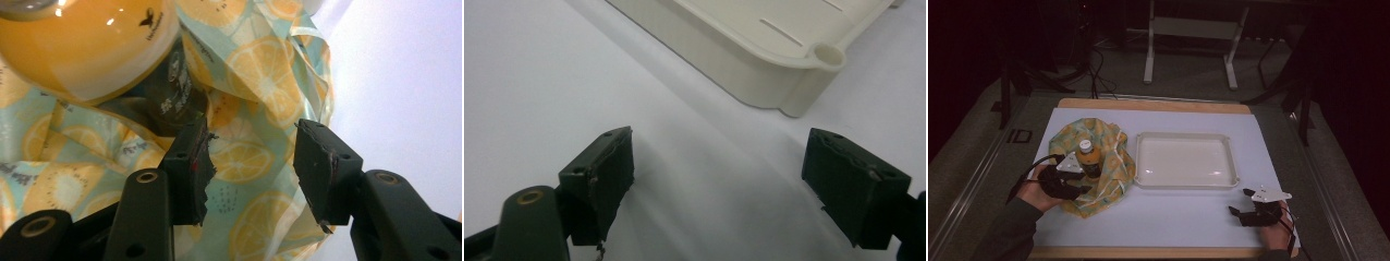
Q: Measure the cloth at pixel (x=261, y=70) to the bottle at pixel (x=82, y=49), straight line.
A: 9.1 cm
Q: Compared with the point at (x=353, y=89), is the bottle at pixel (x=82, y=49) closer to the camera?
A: yes
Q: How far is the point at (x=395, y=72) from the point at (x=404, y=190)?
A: 17.7 cm
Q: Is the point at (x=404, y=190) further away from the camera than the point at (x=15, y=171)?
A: no
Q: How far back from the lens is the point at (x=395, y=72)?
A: 19.8 cm
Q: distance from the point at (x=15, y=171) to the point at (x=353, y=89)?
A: 23.7 cm
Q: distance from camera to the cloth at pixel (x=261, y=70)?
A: 13.4 cm
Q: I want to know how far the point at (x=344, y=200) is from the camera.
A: 7.5 cm
